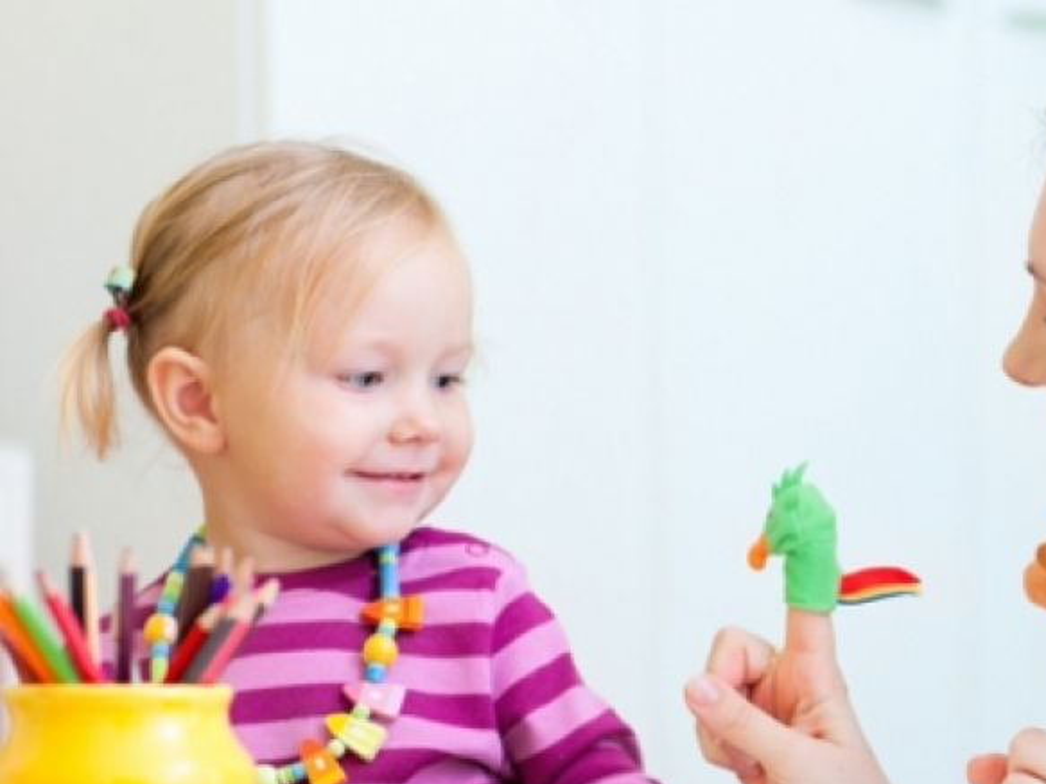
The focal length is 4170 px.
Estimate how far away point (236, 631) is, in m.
1.519
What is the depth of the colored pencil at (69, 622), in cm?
151.0
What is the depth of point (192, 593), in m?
1.523
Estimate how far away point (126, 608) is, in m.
1.510
